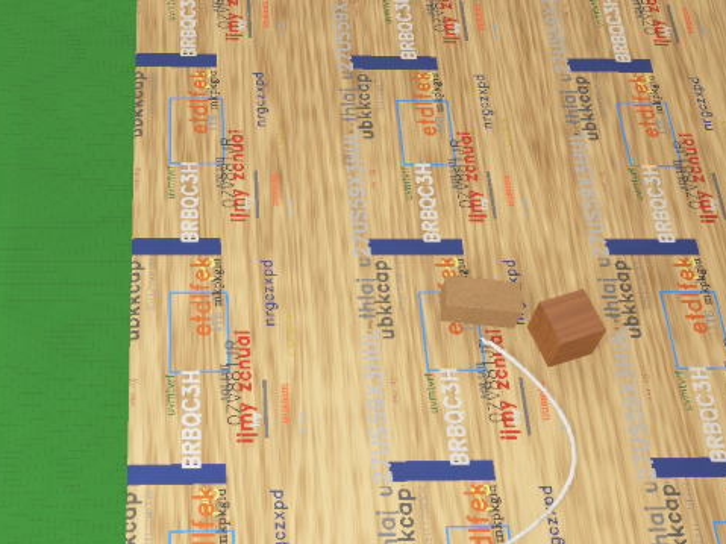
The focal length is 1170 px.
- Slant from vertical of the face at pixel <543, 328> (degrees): 1
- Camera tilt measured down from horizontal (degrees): 56
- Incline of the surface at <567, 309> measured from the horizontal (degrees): 0
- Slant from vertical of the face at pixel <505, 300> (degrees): 90
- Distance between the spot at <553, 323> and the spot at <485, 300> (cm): 7
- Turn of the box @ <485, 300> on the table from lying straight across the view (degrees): 2
